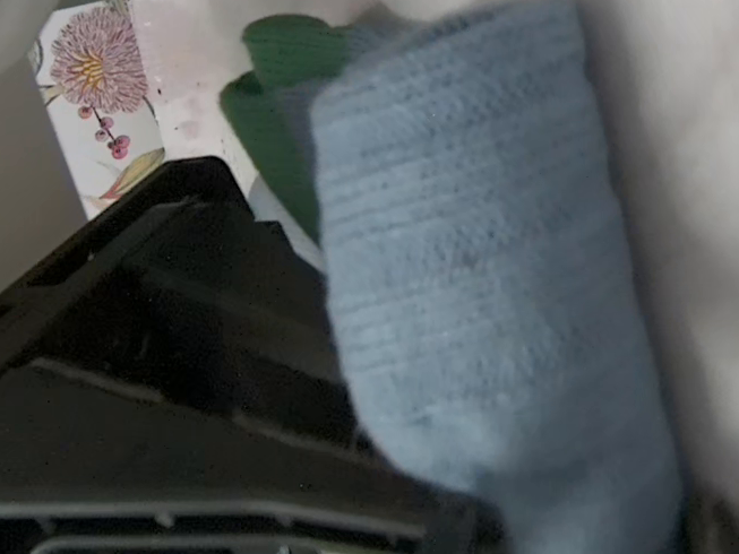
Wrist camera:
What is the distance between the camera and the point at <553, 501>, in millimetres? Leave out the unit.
89
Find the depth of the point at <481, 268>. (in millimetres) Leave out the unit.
83
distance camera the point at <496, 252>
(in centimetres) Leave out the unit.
8.1
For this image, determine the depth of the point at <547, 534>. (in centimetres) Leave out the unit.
9.0
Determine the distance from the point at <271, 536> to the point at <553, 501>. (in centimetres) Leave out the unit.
4.5
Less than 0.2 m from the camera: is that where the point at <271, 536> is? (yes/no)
yes
